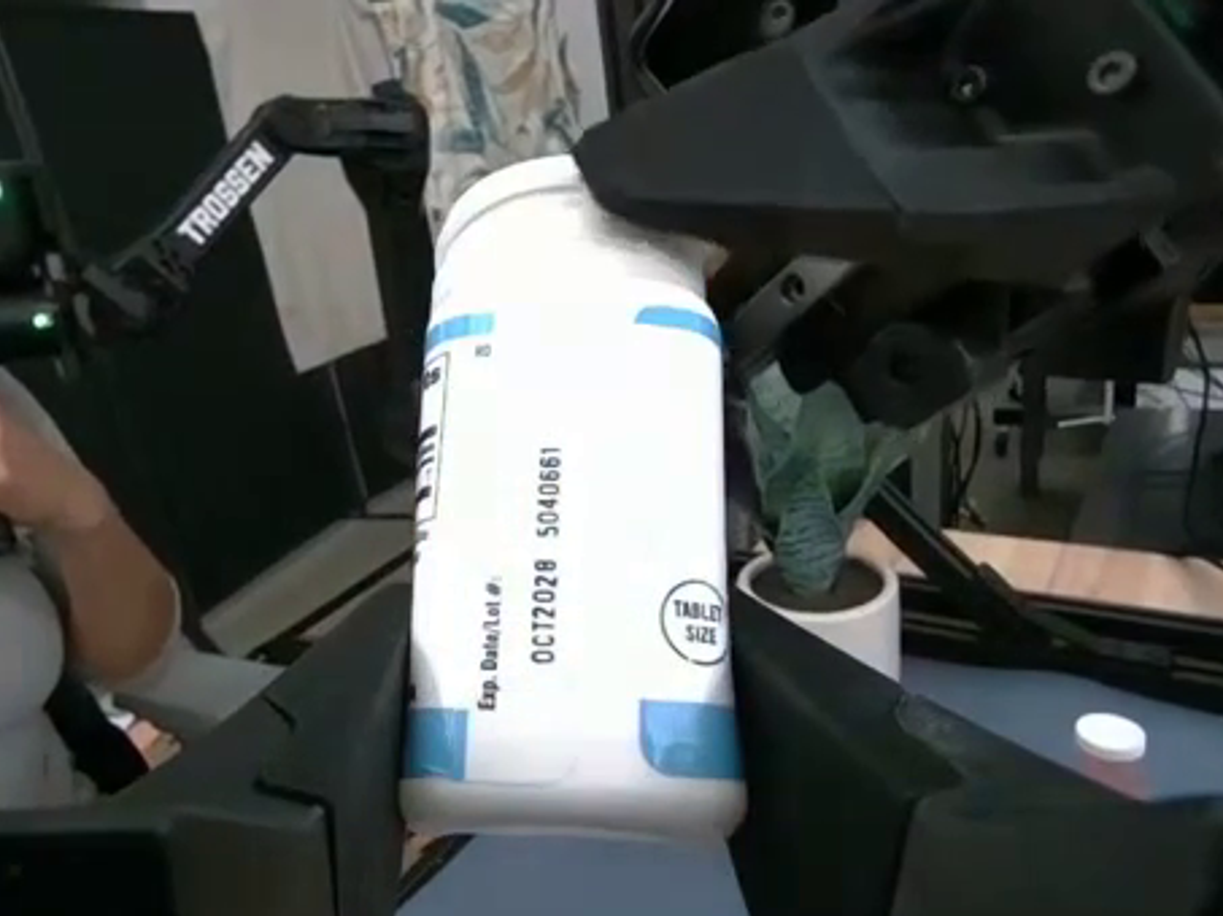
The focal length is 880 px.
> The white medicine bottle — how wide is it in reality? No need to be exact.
~3 cm
